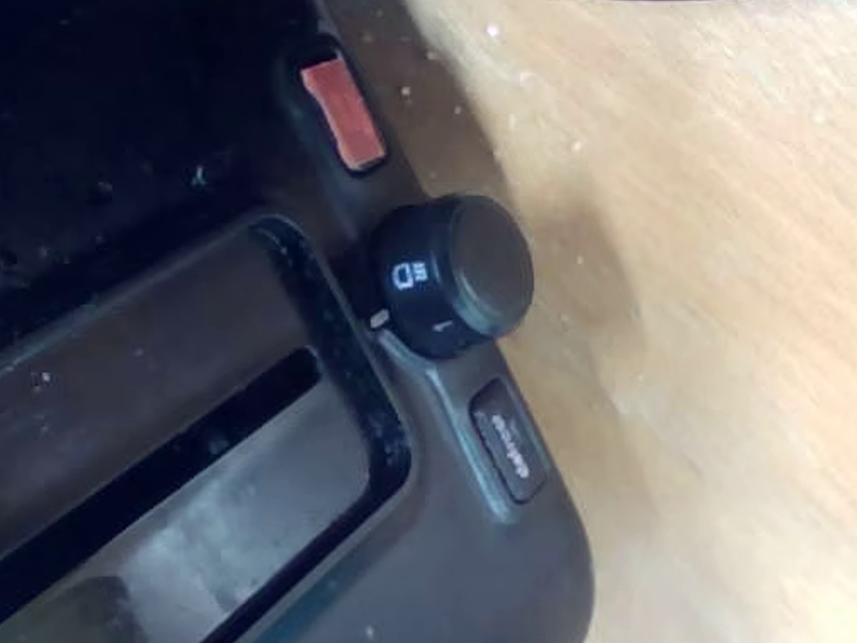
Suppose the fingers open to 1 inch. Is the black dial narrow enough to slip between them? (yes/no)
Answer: no
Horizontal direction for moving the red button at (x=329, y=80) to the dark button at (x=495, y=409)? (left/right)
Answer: right
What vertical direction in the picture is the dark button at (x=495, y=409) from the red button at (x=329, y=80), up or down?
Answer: down
